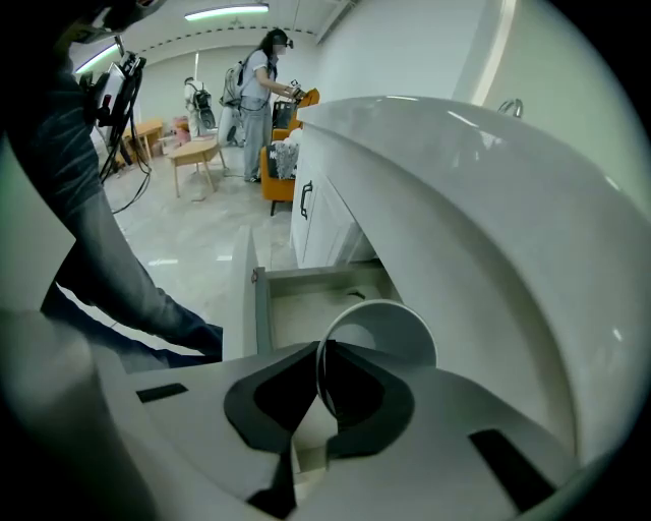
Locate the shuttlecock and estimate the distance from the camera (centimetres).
can't see any shuttlecock
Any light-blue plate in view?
no
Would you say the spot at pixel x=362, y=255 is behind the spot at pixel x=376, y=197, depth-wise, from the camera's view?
yes
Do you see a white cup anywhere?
yes
